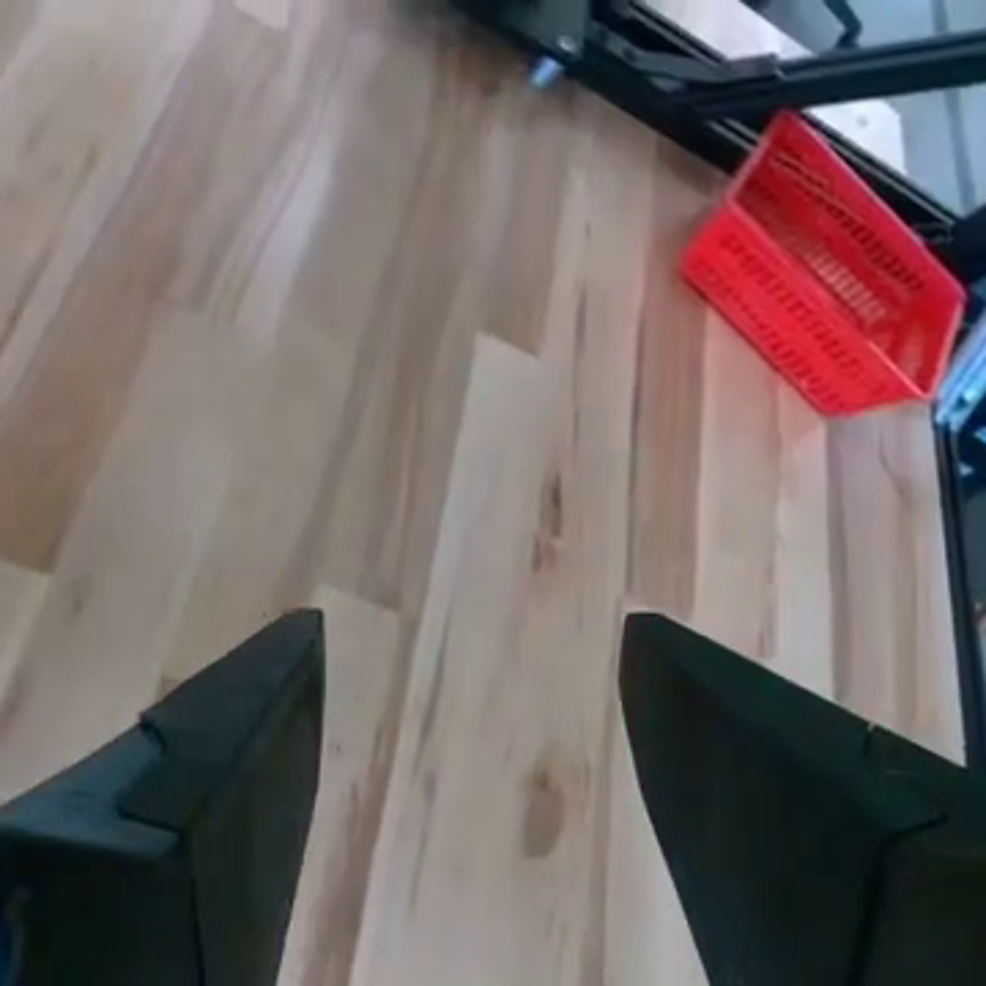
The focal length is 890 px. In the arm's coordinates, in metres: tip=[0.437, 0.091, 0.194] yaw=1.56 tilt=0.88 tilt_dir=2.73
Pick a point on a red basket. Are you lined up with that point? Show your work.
Red basket: at (781, 261)
Going straight down, the gripper lands at: (168, 816)
Error right in the picture ≈ 0.273 m
Error up in the picture ≈ 0.276 m
Picture right, in the arm's axes = (cos(yaw), sin(yaw)) = (cos(1.56), sin(1.56)) = (0.011, 1.000)
Picture up, in the arm's axes = (-sin(yaw), cos(yaw)) = (-1.000, 0.011)
Move = error right * picture right + error up * picture up = 0.273 * (0.011, 1.000) + 0.276 * (-1.000, 0.011) = (-0.273, 0.276) m
Goal = tip + move = (0.437, 0.091) + (-0.273, 0.276) = (0.164, 0.367) m
Distance to move = sqrt((-0.273)^2 + 0.276^2) = 0.388 m
Lined up (within 0.02 m)? 0.388 >= 0.02, so no
